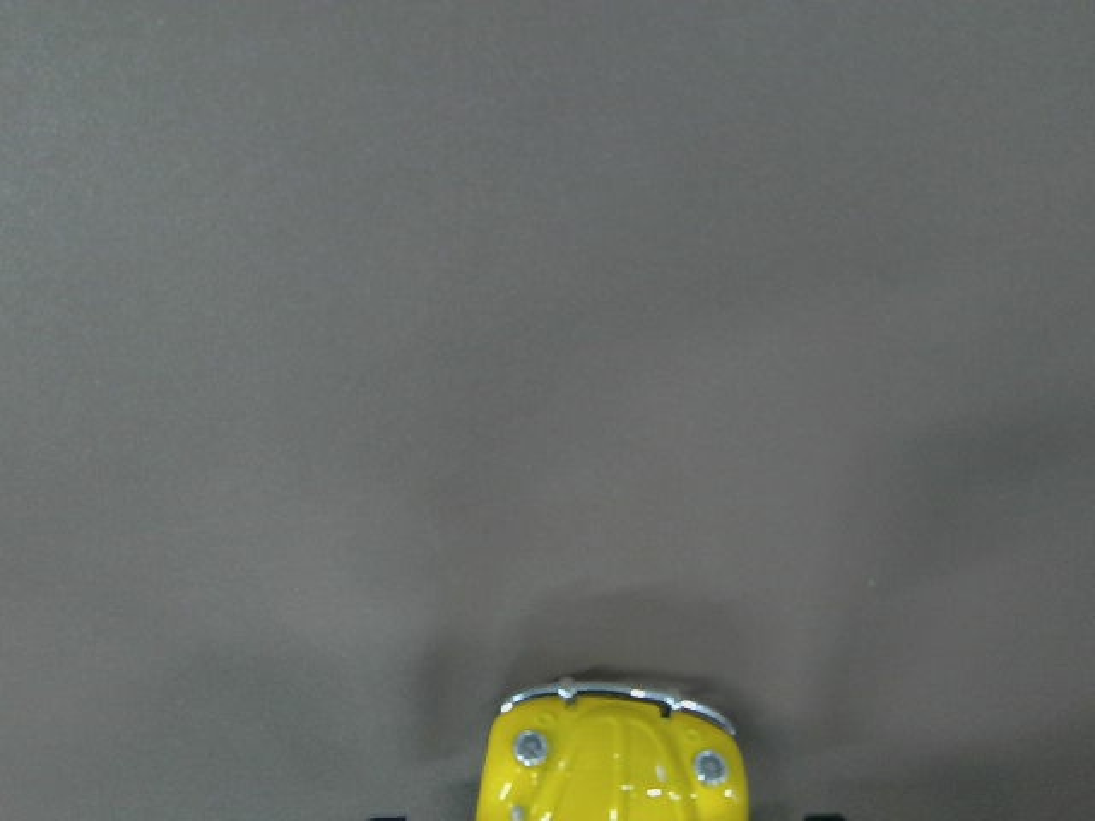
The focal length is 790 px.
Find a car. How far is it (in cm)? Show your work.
Pixel: (579, 751)
Opposite edges: (486, 750), (738, 750)
Size in the image = 738 - 486 = 252 px
Real size ≈ 4.4 cm
Distance from the camera = focal length * real size / size in the image = 790 * 4.4 / 252 = 13.8 cm
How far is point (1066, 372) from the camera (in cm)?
15.1
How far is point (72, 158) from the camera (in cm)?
13.7
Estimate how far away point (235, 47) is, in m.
0.135
